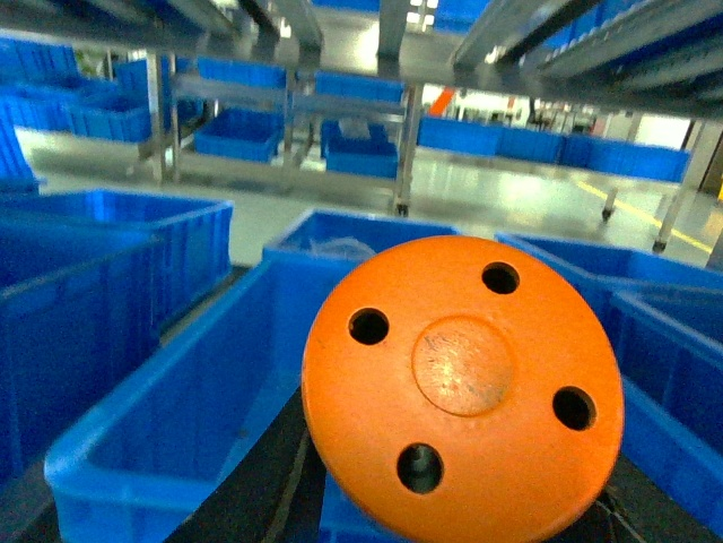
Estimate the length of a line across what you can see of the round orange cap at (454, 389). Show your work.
Real span ≈ 4.6 cm
Edges: (303, 389), (620, 389)
Span in the image = 620 − 303 = 317 px
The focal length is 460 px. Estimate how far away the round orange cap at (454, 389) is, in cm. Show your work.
Distance from the camera = focal length × real span ÷ span in the image = 460 × 4.6 ÷ 317 = 6.7 cm
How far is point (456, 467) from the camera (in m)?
0.061
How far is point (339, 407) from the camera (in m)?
0.065
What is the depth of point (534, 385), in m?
0.063
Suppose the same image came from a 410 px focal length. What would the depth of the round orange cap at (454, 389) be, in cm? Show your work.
Distance from the camera = focal length × real span ÷ span in the image = 410 × 4.6 ÷ 317 = 5.9 cm
